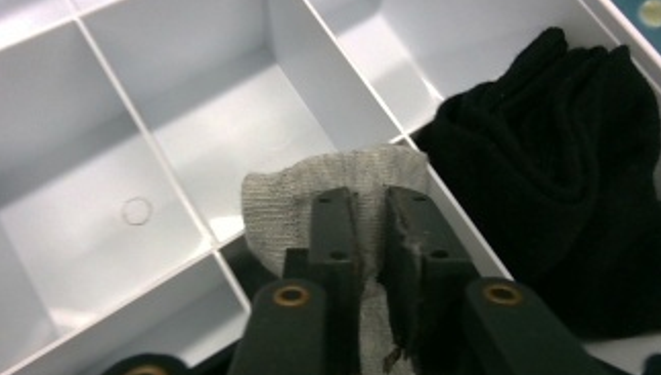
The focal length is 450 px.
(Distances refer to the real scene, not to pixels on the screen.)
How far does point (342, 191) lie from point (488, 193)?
0.043 metres

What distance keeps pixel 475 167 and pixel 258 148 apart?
0.302 ft

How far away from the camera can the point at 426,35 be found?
0.610ft

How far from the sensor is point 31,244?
0.160 meters

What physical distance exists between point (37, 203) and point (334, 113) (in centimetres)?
11.5

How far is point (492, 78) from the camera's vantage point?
0.540 ft

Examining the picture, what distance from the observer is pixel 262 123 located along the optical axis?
181mm

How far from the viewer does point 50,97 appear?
148 mm

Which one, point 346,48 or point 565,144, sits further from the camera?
point 346,48

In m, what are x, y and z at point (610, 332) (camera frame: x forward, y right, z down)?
(0.113, 0.072, 0.038)

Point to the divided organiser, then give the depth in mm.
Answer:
[54, 171], 168 mm

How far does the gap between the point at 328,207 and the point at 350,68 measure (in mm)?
57

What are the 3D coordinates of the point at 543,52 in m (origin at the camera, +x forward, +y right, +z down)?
(0.126, 0.061, -0.038)

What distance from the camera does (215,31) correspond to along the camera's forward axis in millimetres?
166

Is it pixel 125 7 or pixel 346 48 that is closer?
pixel 125 7

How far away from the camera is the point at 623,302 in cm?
11.3

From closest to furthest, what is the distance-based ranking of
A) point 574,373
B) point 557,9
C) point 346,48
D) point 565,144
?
point 574,373, point 565,144, point 557,9, point 346,48

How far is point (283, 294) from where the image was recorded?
0.066 m
